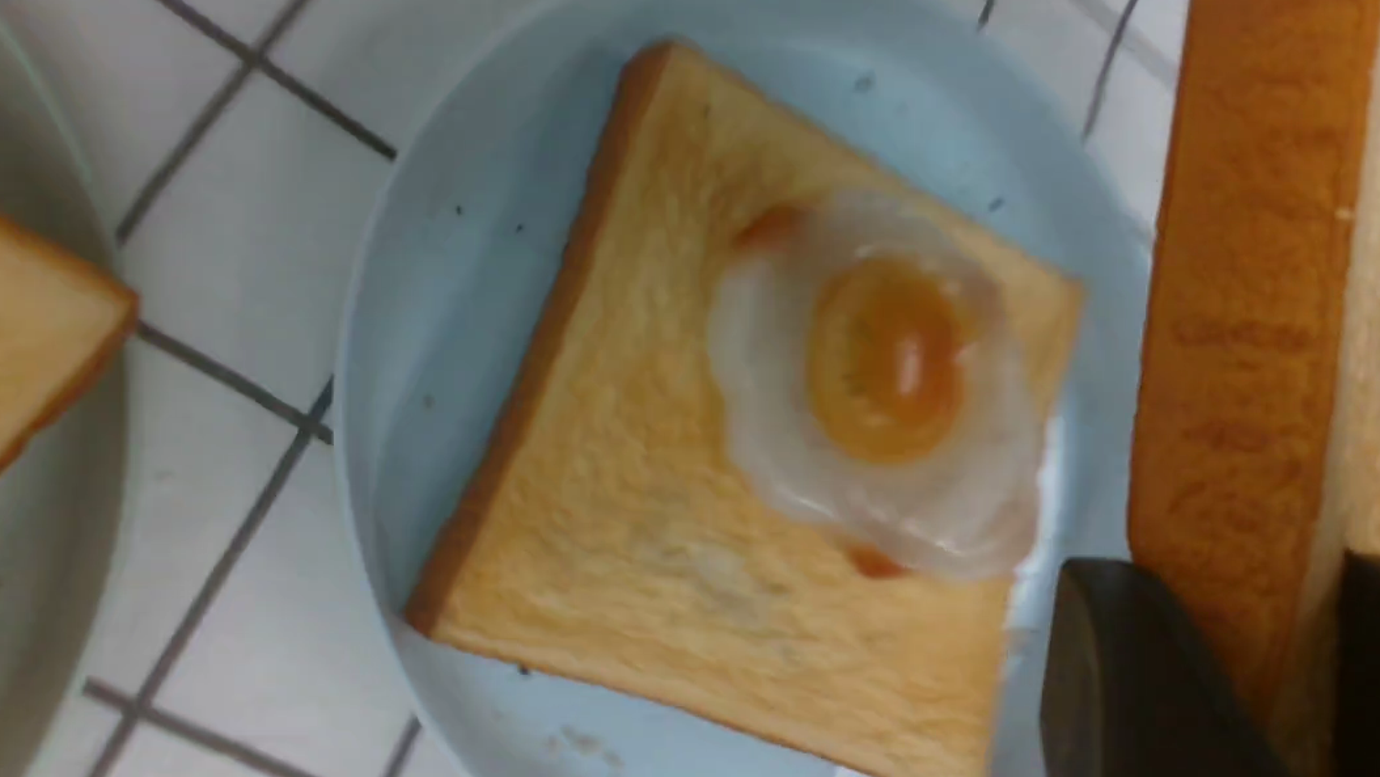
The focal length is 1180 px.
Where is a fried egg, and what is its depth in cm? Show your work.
Location: (883, 439)
Edges: (838, 196), (905, 568)
Span in pixels = sqrt((905 - 838)^2 + (568 - 196)^2) = 378 px
Physical span ≈ 7.5 cm
Depth = focal length * physical span / span in pixels = 1180 * 7.5 / 378 = 23.4 cm
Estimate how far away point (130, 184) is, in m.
0.190
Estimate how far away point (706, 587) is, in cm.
20.9
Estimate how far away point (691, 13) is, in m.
0.238
